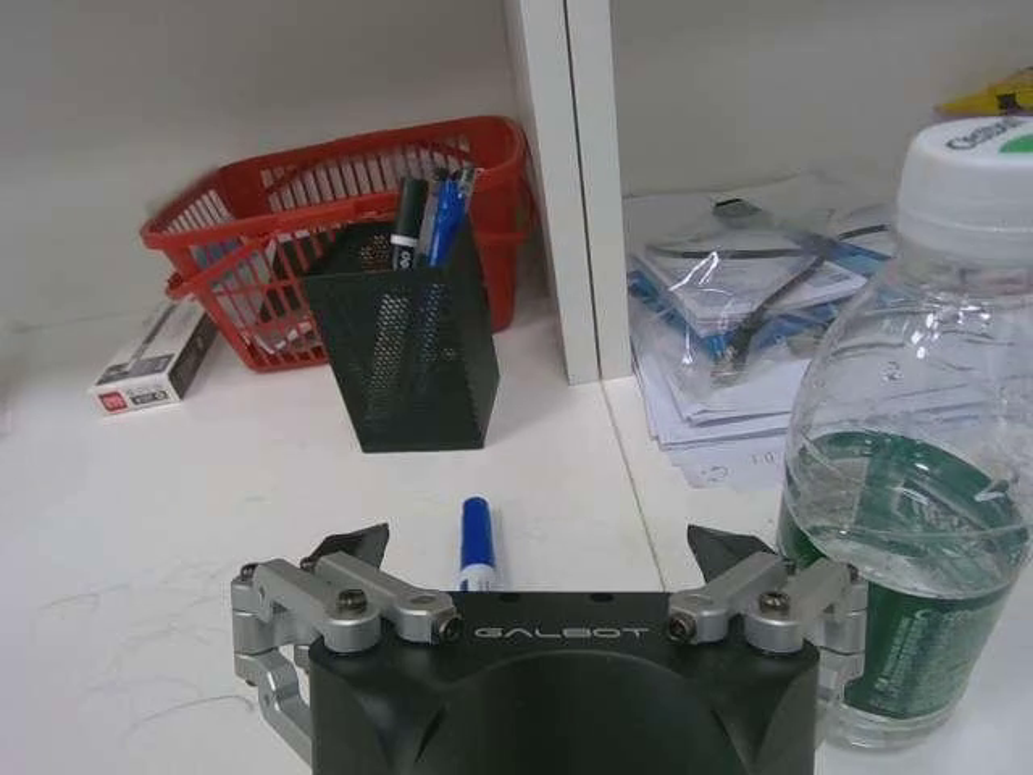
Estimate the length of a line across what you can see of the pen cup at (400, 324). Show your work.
Actual size ~ 13.0 cm
Endpoints: (383, 223), (421, 449)
Size in pixels = sqrt((421 - 383)**2 + (449 - 223)**2) = 229 px
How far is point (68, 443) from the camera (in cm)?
42.2
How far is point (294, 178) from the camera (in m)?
0.523
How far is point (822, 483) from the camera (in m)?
0.155
